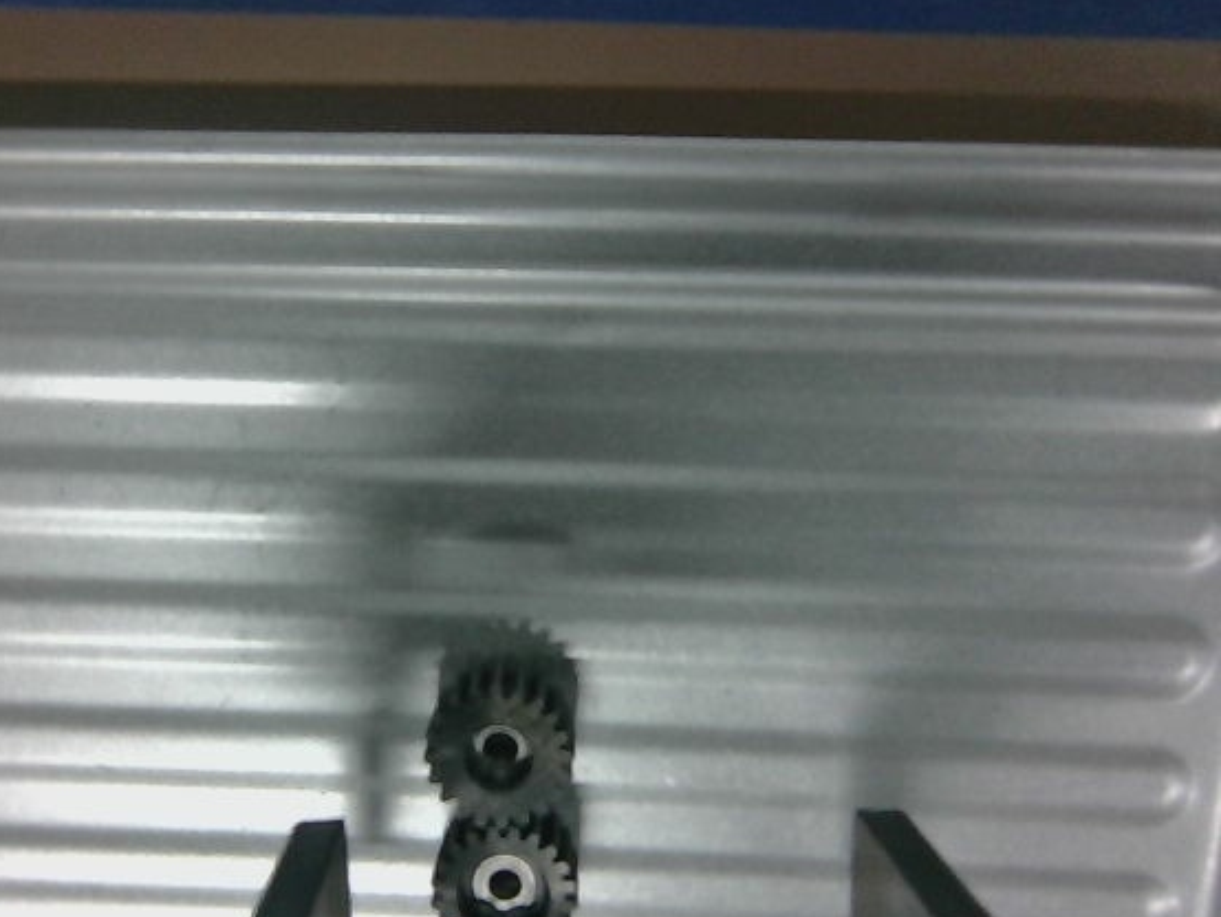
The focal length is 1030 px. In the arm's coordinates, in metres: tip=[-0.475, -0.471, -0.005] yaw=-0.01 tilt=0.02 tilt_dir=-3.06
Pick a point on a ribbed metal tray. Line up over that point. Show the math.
Ribbed metal tray: pixel (831, 433)
Where the gripper would land: (595, 856)
Error right in the picture ~ 0.035 m
Error up in the picture ~ 0.065 m
Picture right, in the arm's axes = (cos(yaw), sin(yaw)) = (cos(-0.01), sin(-0.01)) = (1.000, -0.010)
Picture up, in the arm's axes = (-sin(yaw), cos(yaw)) = (0.010, 1.000)
Move = error right * picture right + error up * picture up = 0.035 * (1.000, -0.010) + 0.065 * (0.010, 1.000) = (0.036, 0.065) m
Target = tip + move = (-0.475, -0.471) + (0.036, 0.065) = (-0.439, -0.406) m
Length of the move = sqrt(0.036**2 + 0.065**2) = 0.074 m
Lined up to begin with (within 0.02 m)? 0.074 >= 0.02, so no
